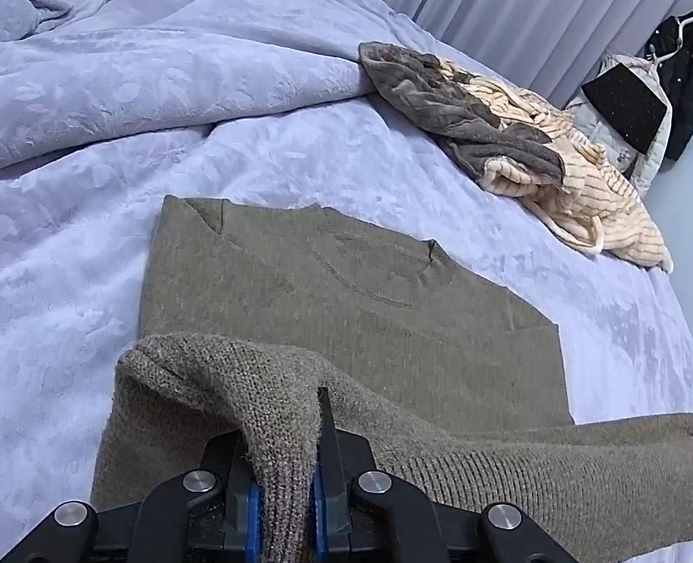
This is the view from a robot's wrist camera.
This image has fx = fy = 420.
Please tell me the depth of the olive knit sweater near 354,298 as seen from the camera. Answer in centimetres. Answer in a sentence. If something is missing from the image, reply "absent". That's 37.8 centimetres.
